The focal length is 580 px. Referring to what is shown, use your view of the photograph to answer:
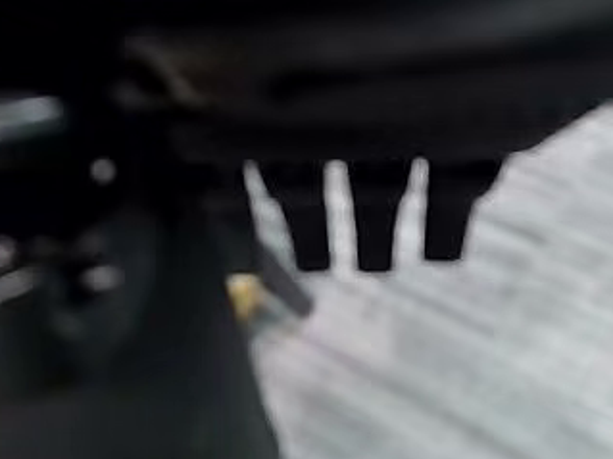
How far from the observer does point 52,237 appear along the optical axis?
0.06 meters

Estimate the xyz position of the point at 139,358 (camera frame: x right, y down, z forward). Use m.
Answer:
(-0.017, 0.013, 0.062)

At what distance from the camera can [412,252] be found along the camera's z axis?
64.0 centimetres

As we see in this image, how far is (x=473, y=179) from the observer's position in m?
0.11

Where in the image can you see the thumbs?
(104, 427)

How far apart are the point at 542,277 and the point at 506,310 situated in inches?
2.08

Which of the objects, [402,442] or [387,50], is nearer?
[387,50]

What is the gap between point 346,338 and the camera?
629 mm

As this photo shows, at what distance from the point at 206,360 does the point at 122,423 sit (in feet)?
0.04

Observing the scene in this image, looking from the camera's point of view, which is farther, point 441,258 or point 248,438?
point 441,258

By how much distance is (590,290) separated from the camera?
0.57 m

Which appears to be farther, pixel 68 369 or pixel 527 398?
pixel 527 398

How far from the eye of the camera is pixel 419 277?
0.63 meters

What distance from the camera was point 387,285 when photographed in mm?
636

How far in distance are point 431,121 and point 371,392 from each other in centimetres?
57.1

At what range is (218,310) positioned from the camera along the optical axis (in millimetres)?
69

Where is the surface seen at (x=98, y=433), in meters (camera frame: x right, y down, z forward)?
(-0.021, 0.021, 0.061)

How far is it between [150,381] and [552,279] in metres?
0.59
